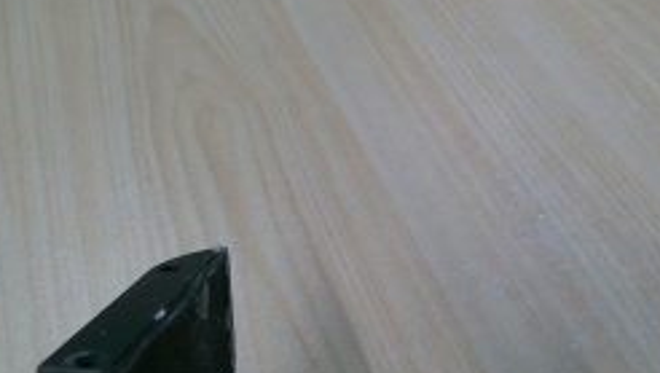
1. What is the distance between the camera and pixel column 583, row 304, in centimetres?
12.2 cm
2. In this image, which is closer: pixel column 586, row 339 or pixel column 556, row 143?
pixel column 586, row 339
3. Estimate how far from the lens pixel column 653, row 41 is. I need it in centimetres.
16.3 cm
